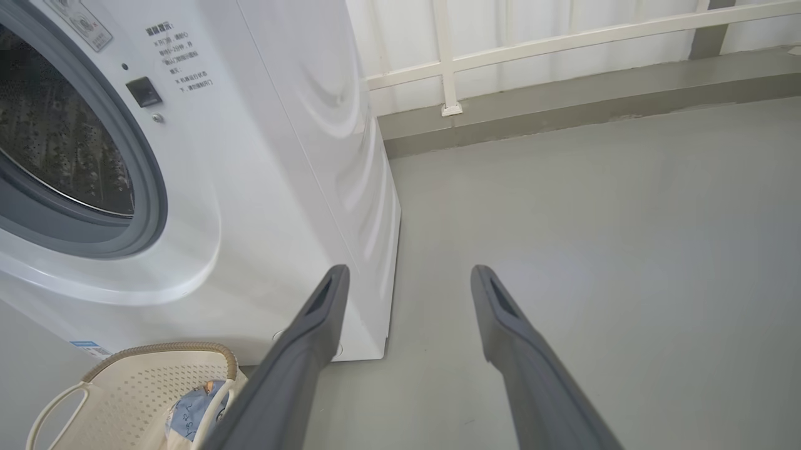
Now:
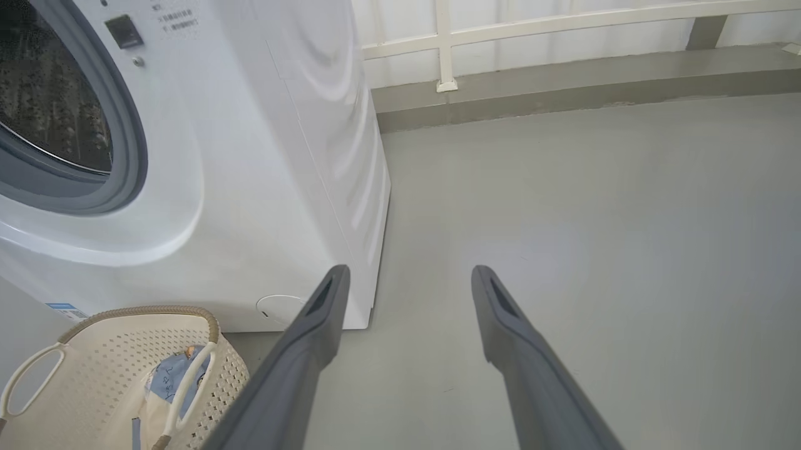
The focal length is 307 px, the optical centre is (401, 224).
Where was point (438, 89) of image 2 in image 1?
[443, 113]
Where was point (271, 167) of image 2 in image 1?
[284, 208]
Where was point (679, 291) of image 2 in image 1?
[703, 309]
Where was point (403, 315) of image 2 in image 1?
[419, 343]
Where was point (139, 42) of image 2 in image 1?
[158, 101]
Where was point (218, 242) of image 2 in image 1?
[235, 280]
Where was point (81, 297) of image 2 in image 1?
[104, 335]
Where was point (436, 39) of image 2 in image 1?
[439, 66]
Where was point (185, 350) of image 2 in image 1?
[204, 385]
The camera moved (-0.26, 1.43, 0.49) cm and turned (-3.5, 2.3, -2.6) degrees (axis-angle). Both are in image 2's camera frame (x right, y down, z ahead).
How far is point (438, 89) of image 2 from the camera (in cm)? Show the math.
In image 1: (443, 113)
Lens distortion: small
With the camera's turn undone = (443, 113) rotated by (3.5, -2.3, 2.6) degrees = (437, 94)
Disparity in y = 94 - 89 = 5 px, too small to triangulate
Estimated depth ≈ 96.7 cm
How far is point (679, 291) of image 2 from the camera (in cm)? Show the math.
In image 1: (703, 309)
Lens distortion: too large to triangulate
Estimated depth ≈ 43.8 cm
